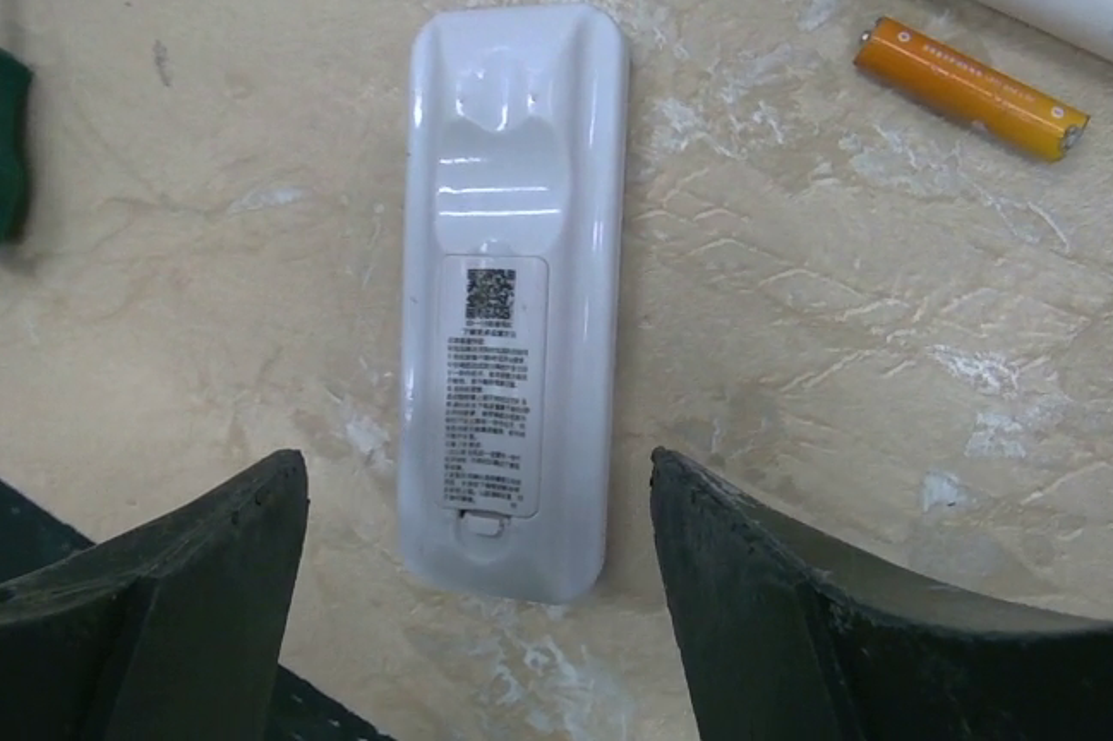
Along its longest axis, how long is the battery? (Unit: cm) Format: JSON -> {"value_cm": 4.3}
